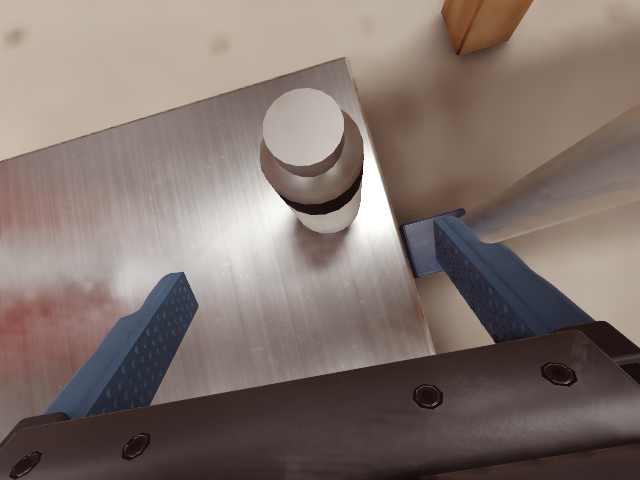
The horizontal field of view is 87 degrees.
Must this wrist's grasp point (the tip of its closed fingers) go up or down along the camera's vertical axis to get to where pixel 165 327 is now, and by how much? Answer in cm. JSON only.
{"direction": "down", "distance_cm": 2.2}

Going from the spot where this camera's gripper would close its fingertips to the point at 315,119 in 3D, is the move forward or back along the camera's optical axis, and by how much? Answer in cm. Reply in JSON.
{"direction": "forward", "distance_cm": 3.2}

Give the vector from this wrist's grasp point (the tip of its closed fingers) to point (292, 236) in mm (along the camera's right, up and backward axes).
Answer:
(-24, 15, -199)

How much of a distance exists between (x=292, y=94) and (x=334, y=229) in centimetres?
15.7

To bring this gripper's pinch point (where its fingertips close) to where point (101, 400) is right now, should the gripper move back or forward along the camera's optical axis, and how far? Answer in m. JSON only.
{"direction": "back", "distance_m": 0.061}

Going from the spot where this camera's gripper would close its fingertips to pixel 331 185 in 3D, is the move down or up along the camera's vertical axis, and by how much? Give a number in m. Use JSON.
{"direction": "up", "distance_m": 0.045}

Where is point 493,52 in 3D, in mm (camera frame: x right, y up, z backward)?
(224, 242, -438)

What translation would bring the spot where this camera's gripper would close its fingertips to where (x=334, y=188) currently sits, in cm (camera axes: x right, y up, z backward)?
(1.3, 4.3, -5.7)

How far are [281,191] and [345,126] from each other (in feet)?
0.185

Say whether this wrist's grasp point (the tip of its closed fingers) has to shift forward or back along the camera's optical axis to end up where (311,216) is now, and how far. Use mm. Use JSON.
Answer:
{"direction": "forward", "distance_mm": 106}

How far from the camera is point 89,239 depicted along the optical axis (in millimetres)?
374

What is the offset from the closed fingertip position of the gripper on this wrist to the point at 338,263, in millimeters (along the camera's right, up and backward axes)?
(23, -13, -191)

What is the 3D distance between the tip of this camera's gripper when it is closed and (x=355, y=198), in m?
0.126

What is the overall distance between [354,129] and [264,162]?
0.060 m

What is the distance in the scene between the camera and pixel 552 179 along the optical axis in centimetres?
15.3

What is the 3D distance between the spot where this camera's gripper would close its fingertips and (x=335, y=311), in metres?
0.195

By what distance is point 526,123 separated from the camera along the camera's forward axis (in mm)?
422

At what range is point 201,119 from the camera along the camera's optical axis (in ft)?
1.244

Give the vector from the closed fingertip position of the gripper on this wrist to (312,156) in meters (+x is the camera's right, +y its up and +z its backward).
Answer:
(0.000, 0.056, -0.030)

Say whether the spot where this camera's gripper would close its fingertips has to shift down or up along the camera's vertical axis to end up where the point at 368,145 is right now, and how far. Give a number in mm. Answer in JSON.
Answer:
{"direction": "up", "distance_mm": 110}
